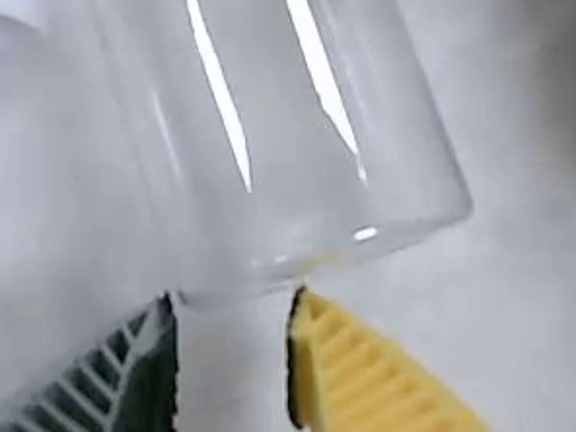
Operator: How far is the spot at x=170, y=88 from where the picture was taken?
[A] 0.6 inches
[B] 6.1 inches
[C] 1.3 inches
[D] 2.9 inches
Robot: B
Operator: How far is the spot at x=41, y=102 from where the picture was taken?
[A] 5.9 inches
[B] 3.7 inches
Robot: A
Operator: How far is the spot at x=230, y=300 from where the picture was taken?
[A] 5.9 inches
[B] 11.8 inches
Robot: A
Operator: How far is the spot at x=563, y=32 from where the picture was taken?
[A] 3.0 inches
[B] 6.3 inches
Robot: B
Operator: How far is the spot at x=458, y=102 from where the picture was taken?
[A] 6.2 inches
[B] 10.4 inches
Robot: A
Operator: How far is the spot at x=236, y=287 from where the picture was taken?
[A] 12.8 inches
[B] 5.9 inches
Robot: B
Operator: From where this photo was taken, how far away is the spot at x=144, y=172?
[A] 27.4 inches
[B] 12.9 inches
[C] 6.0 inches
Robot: C
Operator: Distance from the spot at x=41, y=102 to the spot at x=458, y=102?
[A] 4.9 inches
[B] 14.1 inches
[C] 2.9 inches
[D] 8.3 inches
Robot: C
